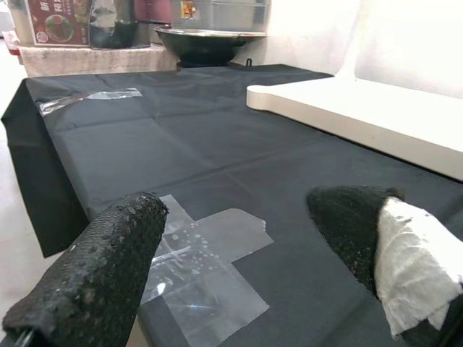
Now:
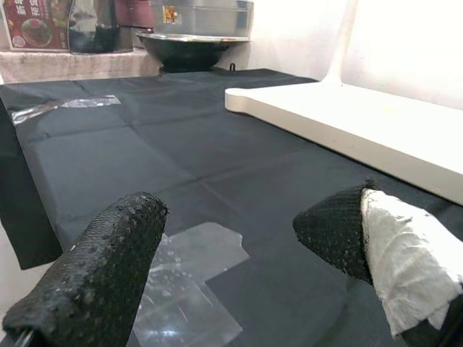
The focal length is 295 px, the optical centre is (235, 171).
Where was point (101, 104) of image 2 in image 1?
[124, 96]
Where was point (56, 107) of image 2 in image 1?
[81, 99]
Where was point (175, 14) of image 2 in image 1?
[193, 9]
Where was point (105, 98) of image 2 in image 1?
[128, 91]
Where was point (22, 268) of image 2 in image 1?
[44, 256]
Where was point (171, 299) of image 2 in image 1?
[200, 277]
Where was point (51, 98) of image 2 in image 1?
[76, 91]
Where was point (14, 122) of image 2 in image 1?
[43, 113]
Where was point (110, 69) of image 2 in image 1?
[128, 64]
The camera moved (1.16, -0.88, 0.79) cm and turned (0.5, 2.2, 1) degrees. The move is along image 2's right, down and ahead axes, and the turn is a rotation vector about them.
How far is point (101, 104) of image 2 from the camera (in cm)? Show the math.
Match in image 1: (124, 96)
Lens distortion: small
With the camera's turn undone = (124, 96) rotated by (-0.5, -2.2, -1) degrees = (110, 100)
Shift in x = 110 − 101 = 9 px, too small to triangulate
Depth ≈ 51.0 cm
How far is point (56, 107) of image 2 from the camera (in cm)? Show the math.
Match in image 1: (81, 99)
Lens distortion: small
With the camera's turn undone = (81, 99) rotated by (-0.5, -2.2, -1) degrees = (65, 103)
Shift in x = 65 − 56 = 9 px, too small to triangulate
Depth ≈ 48.0 cm
